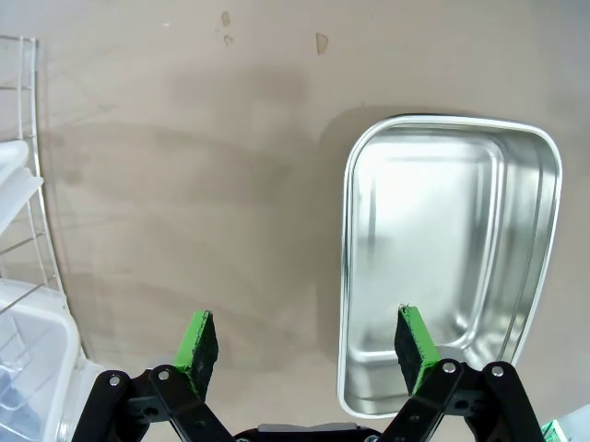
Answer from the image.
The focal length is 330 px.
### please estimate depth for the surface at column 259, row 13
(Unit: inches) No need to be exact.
7 in.

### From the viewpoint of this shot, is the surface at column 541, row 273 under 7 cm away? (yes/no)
No.

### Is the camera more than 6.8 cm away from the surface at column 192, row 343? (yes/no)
Yes.

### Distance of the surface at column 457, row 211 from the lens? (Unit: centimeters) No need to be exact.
20 cm.

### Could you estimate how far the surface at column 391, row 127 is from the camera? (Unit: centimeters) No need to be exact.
19 cm.

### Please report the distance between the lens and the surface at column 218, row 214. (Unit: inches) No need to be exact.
8 in.

